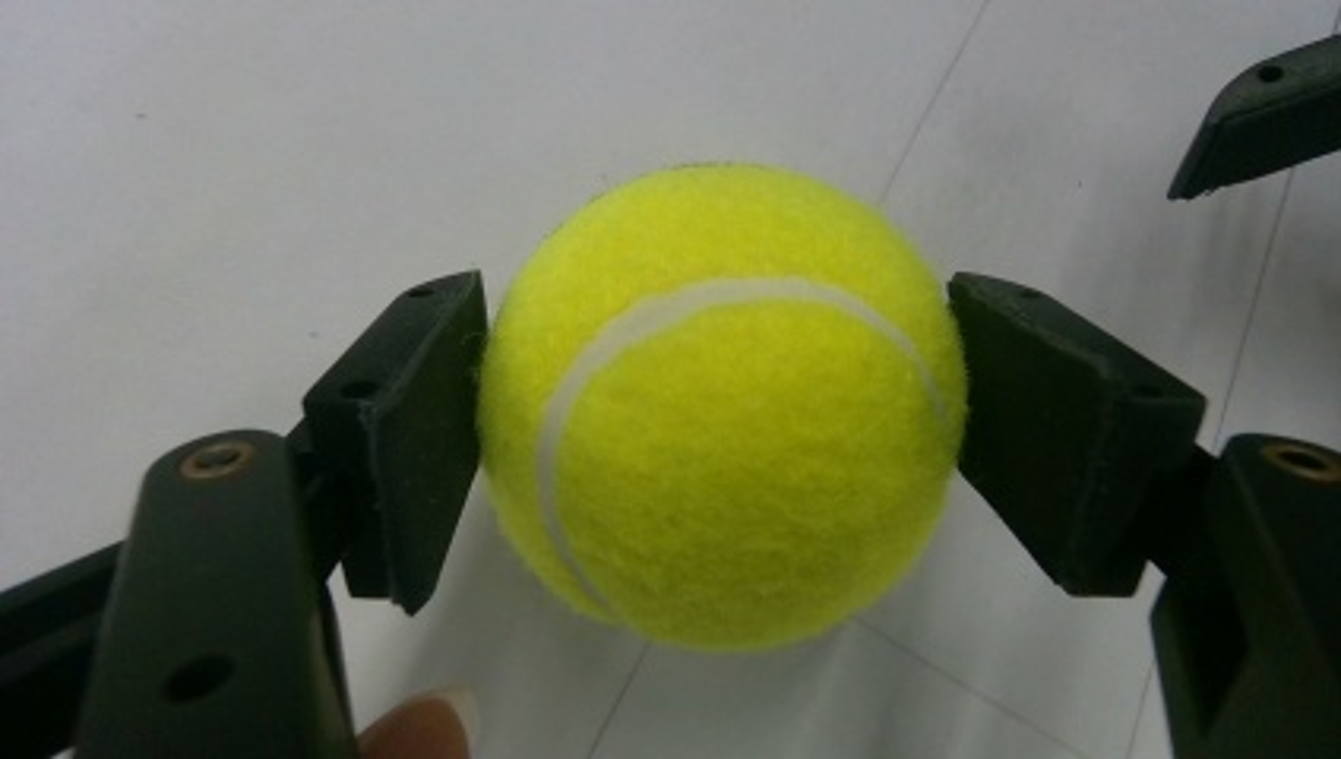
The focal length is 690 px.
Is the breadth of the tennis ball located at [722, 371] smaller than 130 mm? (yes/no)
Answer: yes
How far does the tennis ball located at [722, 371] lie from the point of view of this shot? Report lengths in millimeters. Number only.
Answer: 77
